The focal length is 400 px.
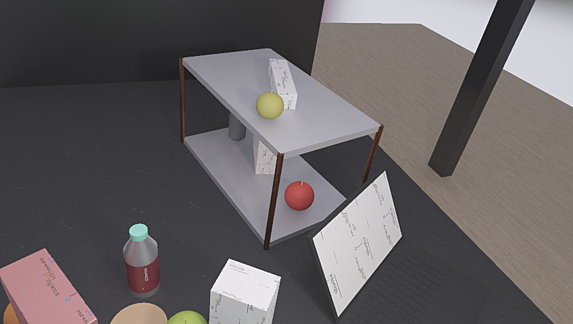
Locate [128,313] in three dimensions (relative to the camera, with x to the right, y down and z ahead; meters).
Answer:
(-0.290, 0.279, 0.742)

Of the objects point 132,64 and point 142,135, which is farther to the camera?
point 132,64

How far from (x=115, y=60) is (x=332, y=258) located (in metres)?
1.07

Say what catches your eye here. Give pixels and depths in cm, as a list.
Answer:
- box (282, 82): 92.7 cm
- bottle (141, 262): 71.7 cm

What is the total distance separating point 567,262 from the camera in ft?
7.64

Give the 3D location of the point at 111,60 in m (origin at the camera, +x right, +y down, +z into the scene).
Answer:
(-0.607, -0.352, 1.398)

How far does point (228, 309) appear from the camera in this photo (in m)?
0.62

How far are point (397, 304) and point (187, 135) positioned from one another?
77.3cm

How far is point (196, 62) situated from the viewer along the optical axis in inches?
41.21

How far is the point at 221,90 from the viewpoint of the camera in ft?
3.08

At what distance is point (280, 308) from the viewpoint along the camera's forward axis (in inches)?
31.41

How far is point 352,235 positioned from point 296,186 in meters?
0.21

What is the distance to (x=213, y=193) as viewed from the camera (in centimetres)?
104.5

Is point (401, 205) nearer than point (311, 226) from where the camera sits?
No

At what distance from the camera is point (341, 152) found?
4.216 feet

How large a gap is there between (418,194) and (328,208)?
30.4 cm

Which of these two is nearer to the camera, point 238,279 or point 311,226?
point 238,279

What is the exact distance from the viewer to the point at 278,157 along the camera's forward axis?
0.76m
